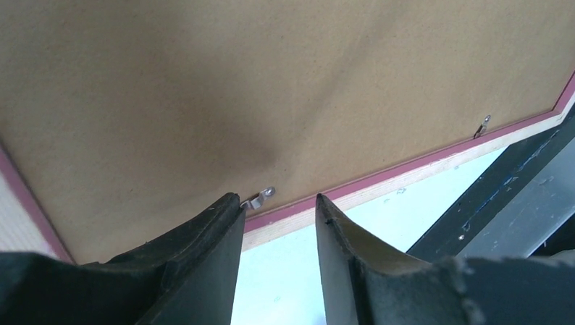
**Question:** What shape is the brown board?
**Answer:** It looks rectangular.

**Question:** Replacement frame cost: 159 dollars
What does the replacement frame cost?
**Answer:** It costs 159 dollars.

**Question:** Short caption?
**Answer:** Gripper over a framed brown board

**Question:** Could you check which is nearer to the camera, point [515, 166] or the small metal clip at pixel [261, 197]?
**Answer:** the small metal clip at pixel [261, 197]

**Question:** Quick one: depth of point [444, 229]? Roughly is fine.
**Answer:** 368 mm

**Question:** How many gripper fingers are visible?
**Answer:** Two

